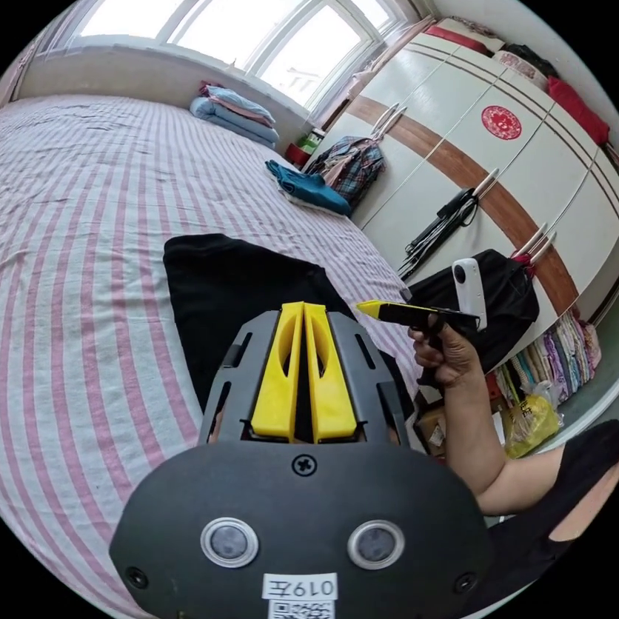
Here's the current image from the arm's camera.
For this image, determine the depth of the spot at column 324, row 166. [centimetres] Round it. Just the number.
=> 152
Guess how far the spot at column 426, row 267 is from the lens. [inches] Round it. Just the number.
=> 54
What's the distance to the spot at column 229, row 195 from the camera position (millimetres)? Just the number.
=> 475
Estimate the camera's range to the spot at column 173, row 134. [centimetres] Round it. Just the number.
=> 53
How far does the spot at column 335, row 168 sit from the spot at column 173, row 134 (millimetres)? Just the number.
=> 1247
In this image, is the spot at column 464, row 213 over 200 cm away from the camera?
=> No
